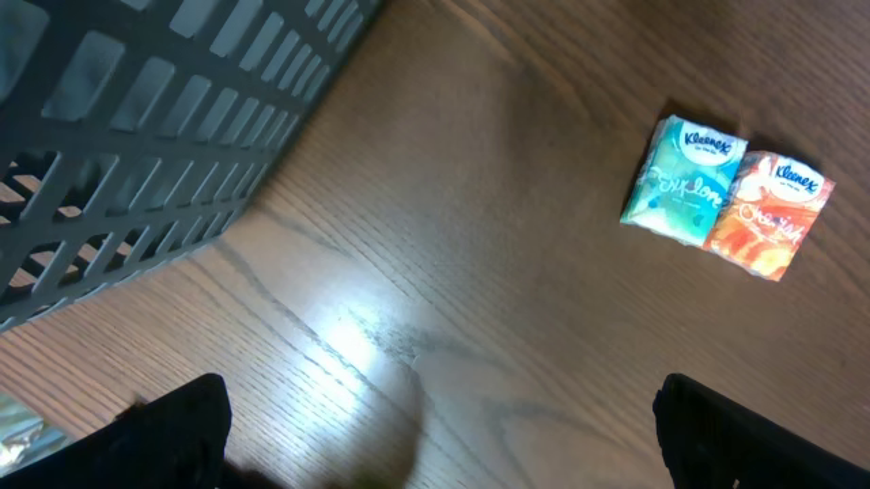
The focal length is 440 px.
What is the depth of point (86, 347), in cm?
35.5
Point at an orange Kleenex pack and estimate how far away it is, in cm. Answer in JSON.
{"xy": [780, 190], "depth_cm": 27.8}
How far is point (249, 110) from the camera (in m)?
0.223
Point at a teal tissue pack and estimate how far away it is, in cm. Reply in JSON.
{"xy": [677, 198], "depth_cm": 28.3}
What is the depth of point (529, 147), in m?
0.316
